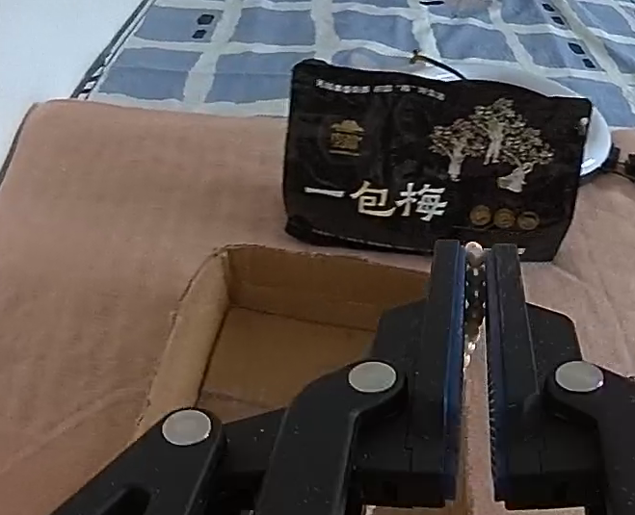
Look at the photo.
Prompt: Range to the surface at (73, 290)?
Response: 17.6 inches

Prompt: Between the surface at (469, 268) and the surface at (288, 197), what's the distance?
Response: 14.2 inches

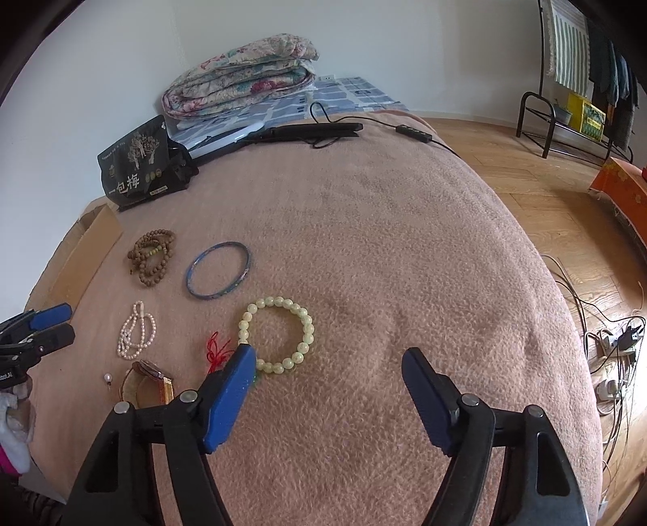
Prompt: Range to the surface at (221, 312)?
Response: 7.7 inches

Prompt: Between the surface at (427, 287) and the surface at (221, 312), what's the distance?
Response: 6.6 inches

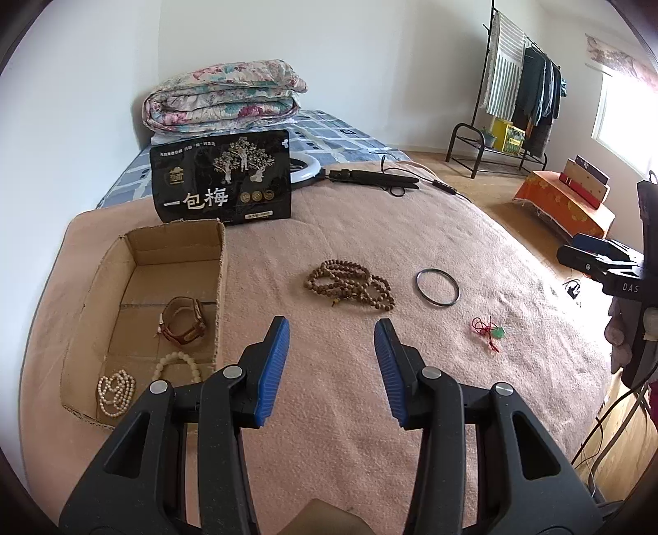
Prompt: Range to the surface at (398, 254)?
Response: 14.9 inches

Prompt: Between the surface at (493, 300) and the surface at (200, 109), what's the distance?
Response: 46.4 inches

